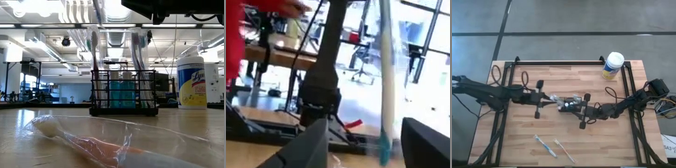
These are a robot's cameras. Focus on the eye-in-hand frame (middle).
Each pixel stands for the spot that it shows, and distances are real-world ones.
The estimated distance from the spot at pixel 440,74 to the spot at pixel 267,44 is 393 cm.
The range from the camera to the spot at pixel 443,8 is 458 cm.
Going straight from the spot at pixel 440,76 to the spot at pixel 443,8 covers 117 cm.
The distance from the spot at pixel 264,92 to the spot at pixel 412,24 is 296 cm.
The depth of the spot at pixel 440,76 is 479 cm.
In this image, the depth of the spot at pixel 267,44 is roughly 155 cm.
